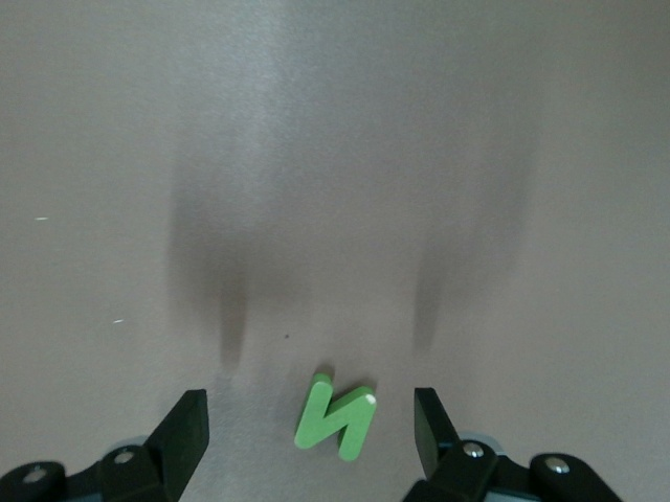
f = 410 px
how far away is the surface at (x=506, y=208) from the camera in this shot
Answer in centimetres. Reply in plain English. Estimated at 17.8 cm.
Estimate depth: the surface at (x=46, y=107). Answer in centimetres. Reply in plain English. The surface at (x=46, y=107) sits about 16.0 cm away.
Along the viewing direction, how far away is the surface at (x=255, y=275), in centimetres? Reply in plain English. It's roughly 17.3 cm from the lens.
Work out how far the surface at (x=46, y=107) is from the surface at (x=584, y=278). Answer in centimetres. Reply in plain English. That's roughly 24.1 cm.
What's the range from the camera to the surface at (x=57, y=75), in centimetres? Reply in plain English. Estimated at 15.9 cm.
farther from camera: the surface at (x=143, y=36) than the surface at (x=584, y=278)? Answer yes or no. No
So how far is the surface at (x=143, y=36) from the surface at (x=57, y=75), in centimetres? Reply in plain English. Around 3.8 cm, point to point.
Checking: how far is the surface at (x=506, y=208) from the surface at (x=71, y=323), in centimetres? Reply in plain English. roughly 19.3 cm
